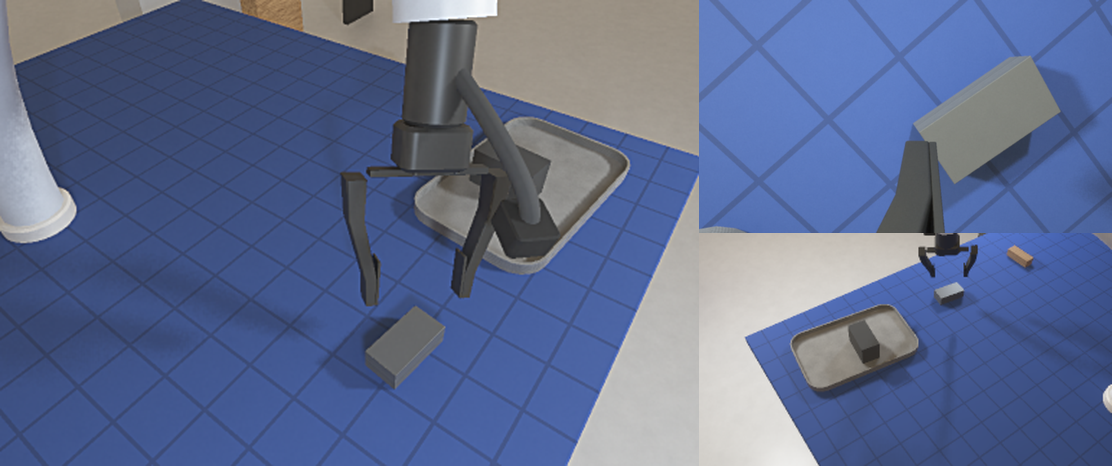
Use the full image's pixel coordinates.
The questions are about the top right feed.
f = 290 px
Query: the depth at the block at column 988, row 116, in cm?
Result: Maybe 16 cm.
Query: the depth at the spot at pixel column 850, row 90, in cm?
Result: Maybe 17 cm.
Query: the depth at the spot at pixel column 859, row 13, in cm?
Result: Maybe 17 cm.
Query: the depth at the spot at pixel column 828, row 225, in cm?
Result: Maybe 19 cm.
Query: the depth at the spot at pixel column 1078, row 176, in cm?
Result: Maybe 20 cm.
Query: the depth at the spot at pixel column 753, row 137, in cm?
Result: Maybe 17 cm.
